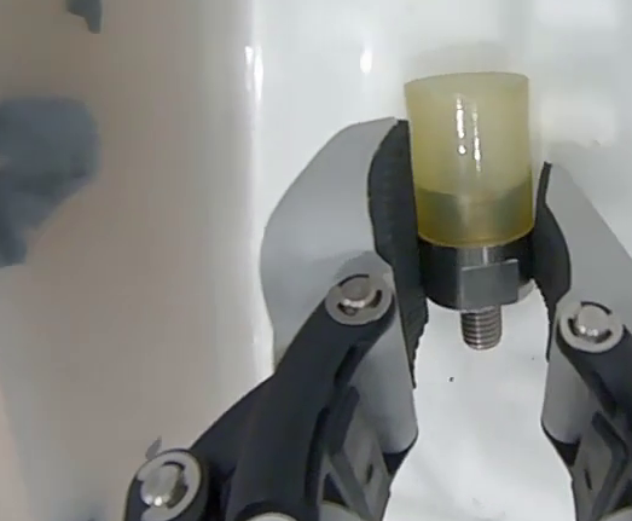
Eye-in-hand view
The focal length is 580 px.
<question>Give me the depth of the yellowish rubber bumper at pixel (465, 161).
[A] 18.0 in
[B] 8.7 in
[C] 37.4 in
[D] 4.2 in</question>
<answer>D</answer>
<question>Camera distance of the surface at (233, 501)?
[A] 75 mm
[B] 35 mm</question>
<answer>A</answer>
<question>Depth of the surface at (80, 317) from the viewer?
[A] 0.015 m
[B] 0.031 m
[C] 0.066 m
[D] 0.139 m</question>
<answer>D</answer>
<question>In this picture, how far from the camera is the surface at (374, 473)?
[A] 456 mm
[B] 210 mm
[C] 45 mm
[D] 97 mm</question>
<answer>D</answer>
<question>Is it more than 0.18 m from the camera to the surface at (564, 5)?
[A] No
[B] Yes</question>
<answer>A</answer>
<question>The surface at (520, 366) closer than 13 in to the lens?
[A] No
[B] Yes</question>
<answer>B</answer>
